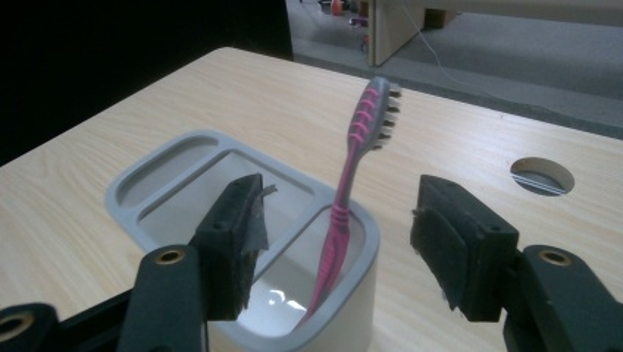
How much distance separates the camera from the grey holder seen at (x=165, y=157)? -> 20.2 centimetres.
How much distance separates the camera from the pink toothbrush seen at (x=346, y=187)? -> 14.2 centimetres.
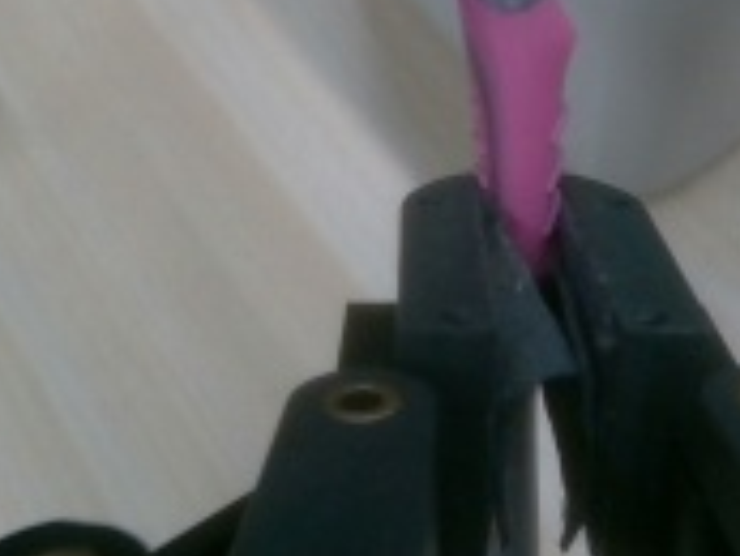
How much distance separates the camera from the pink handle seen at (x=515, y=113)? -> 8.8 centimetres.
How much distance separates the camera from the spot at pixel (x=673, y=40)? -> 17.0 centimetres.
